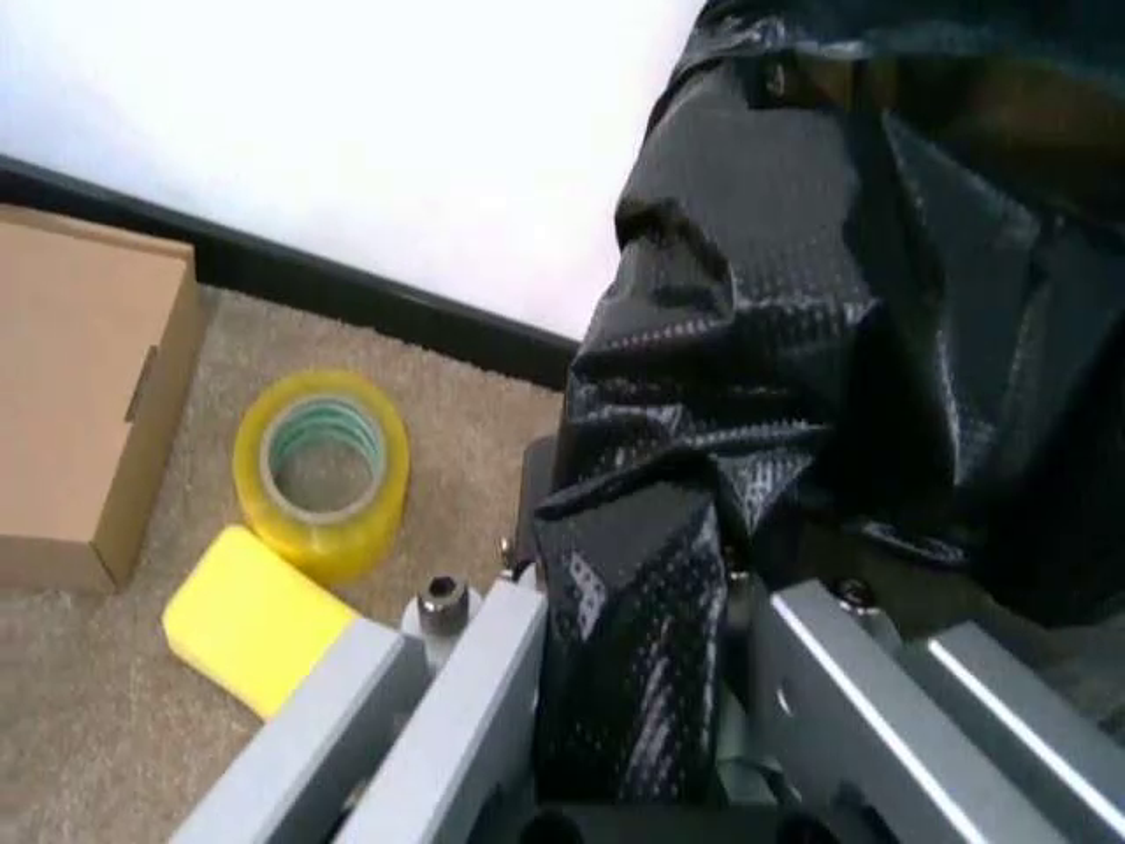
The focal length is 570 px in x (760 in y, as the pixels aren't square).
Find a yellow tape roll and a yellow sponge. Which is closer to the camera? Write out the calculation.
Yellow tape roll: at (310, 405), depth ≈ 44.0 cm
Yellow sponge: at (248, 619), depth ≈ 36.4 cm
Compare the depths: 36.4 < 44.0
Closer to the camera: yellow sponge
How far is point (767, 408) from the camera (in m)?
0.09
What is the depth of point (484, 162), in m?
0.48
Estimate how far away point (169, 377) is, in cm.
42.4
